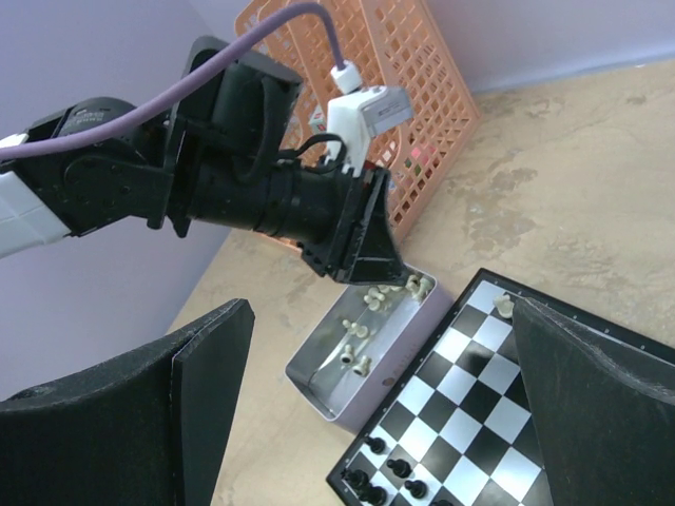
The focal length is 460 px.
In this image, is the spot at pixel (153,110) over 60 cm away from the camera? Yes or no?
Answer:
no
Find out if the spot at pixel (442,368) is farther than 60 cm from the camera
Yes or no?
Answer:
no
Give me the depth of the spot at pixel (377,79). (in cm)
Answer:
66.0 cm
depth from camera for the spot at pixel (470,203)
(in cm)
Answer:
59.6 cm
